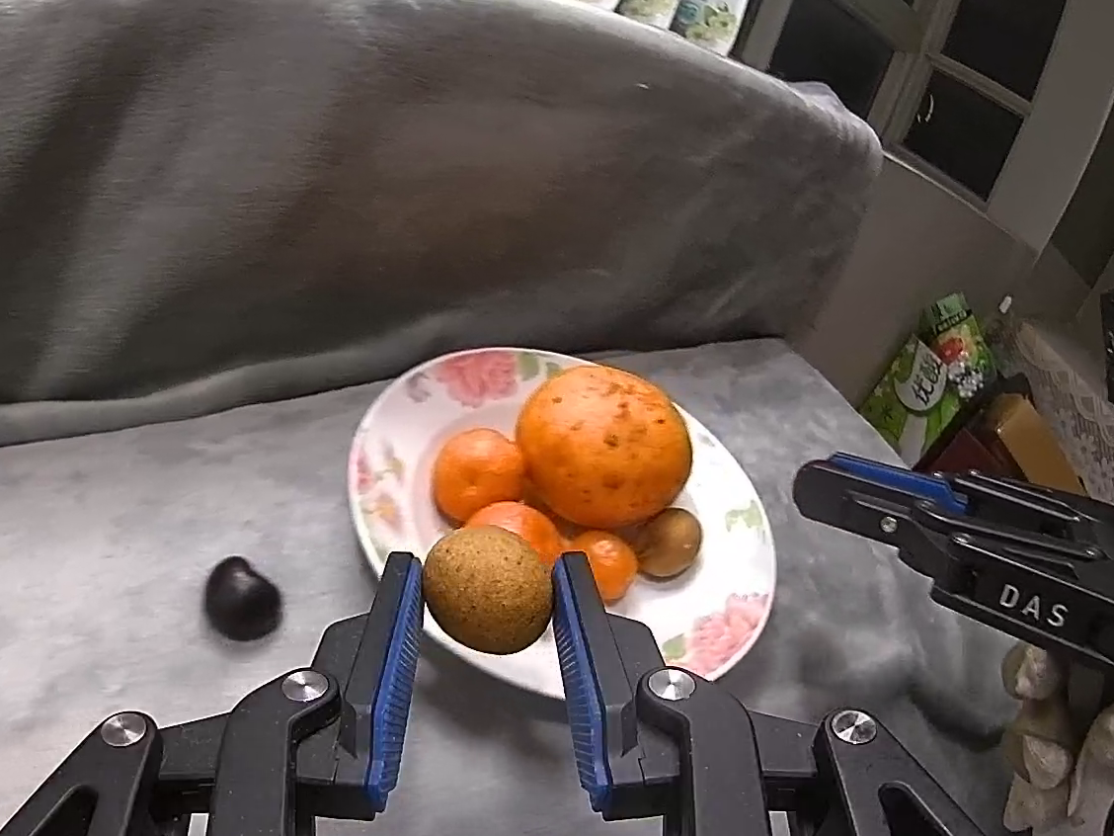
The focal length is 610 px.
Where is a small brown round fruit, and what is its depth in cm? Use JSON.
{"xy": [486, 584], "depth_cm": 10.9}
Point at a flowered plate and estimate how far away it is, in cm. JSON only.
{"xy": [705, 615], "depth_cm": 21.7}
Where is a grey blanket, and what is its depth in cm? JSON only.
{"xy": [96, 165], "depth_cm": 17.5}
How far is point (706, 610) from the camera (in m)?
0.219
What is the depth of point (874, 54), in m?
1.298
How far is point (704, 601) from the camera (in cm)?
22.5
